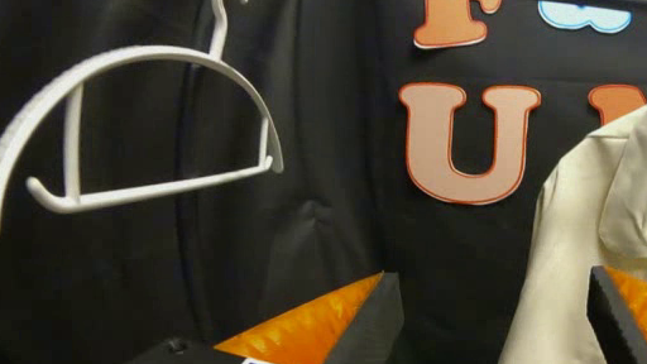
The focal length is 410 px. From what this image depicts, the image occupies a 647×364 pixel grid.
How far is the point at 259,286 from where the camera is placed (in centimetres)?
86.8

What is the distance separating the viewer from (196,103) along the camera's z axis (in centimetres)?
29.3

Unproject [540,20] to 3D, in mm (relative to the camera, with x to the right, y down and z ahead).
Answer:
(469, -407, 734)

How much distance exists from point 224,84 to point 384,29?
433 millimetres

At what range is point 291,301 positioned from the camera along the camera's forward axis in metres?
0.91

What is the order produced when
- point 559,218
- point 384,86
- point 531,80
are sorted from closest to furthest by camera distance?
1. point 559,218
2. point 531,80
3. point 384,86

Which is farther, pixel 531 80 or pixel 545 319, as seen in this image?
pixel 531 80

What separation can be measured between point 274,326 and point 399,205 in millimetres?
848

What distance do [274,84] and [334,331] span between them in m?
0.85

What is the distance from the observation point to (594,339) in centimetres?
30.4

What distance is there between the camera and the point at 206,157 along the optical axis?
0.72 metres

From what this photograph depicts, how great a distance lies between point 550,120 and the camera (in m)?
0.74

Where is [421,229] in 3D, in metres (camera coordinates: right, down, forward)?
(0.221, 0.128, 0.928)

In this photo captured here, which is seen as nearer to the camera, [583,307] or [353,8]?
[583,307]

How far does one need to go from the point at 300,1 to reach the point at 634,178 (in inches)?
36.47

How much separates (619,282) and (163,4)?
2.182 ft

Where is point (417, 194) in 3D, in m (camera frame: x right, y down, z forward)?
(0.214, 0.032, 0.919)

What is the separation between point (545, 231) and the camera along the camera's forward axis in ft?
1.09

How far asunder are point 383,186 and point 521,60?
18.46 inches

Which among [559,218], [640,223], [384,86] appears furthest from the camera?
[384,86]

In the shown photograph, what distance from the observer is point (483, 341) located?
3.015 ft

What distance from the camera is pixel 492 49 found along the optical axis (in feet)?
2.59

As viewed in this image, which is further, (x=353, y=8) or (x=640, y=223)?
(x=353, y=8)
